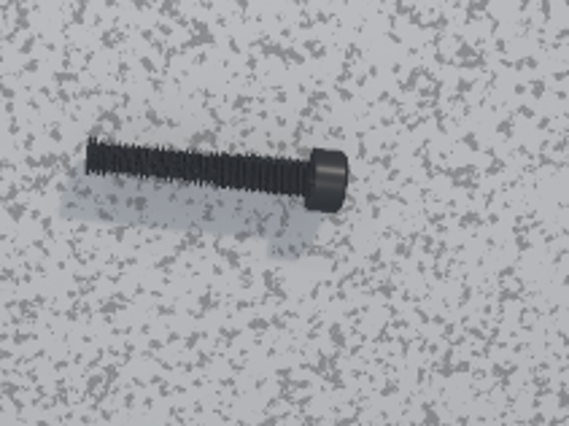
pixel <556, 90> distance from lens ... 26.3 cm
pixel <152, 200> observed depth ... 25.8 cm
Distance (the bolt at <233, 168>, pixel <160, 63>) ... 3.1 cm
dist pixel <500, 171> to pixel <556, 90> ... 2.4 cm
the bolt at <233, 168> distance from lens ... 24.7 cm
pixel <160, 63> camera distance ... 25.0 cm
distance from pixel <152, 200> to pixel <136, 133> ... 1.8 cm
